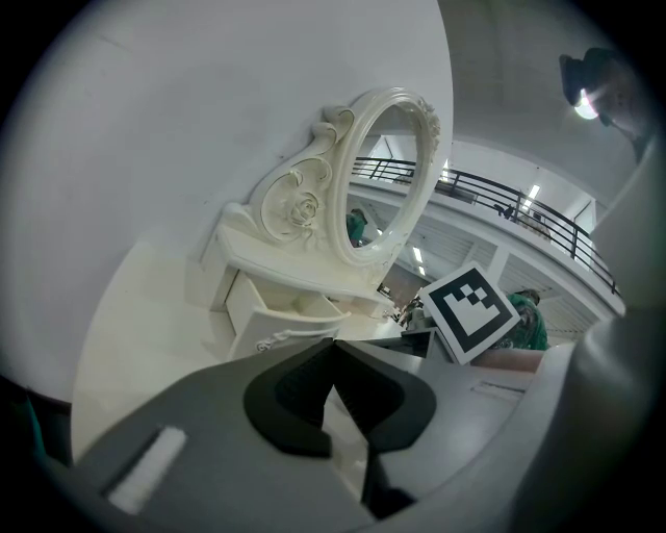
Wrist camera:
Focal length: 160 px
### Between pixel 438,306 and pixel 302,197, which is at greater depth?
Pixel 302,197

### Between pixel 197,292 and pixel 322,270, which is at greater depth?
Pixel 322,270

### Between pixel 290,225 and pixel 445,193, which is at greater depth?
Pixel 445,193

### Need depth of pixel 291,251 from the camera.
34.5 cm

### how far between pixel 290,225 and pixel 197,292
20.3 cm

